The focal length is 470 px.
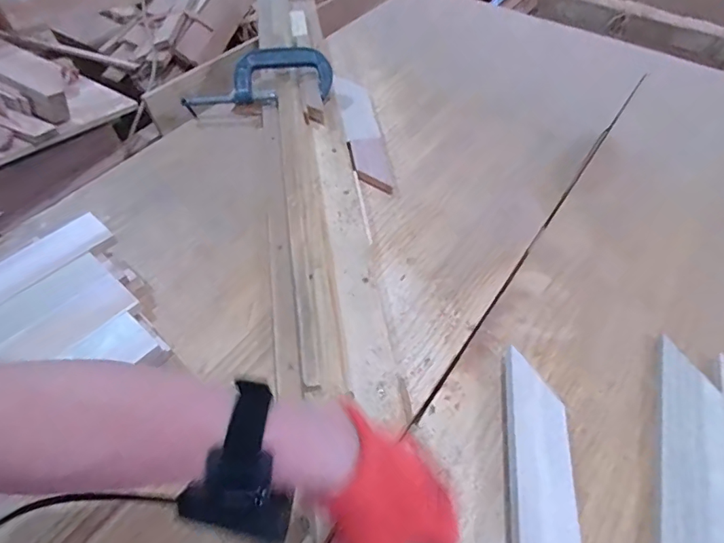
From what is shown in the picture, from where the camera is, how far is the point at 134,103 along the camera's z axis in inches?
43.75

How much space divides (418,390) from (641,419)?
9.38 inches

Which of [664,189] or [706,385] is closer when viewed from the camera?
[706,385]

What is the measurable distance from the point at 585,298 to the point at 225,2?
141.8 centimetres

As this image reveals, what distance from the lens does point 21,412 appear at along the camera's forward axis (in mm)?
254

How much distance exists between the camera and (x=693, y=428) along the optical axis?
19.25 inches

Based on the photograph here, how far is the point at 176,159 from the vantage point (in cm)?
76.3

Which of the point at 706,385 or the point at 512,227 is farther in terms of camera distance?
the point at 512,227

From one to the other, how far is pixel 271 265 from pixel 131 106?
74.9 centimetres

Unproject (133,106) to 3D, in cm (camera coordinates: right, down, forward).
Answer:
(-54.2, -39.0, 111.2)

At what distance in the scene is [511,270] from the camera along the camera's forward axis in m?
0.639

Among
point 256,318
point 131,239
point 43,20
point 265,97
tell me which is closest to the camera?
point 256,318

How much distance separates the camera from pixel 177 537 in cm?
43.0

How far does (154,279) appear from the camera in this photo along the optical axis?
2.072ft

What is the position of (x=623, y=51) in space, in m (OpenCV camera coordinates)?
(0.578, -0.485, 1.037)

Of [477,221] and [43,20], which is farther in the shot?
[43,20]

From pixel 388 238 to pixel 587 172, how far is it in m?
0.355

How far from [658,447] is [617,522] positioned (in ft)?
0.296

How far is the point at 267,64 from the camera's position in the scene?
878 millimetres

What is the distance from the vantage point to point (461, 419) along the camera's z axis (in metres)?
0.508

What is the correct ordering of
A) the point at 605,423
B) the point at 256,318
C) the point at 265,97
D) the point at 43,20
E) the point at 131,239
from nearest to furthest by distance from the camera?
the point at 605,423 < the point at 256,318 < the point at 131,239 < the point at 265,97 < the point at 43,20

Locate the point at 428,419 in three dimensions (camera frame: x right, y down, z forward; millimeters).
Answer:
(72, 161, 508)

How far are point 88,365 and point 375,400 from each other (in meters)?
0.294
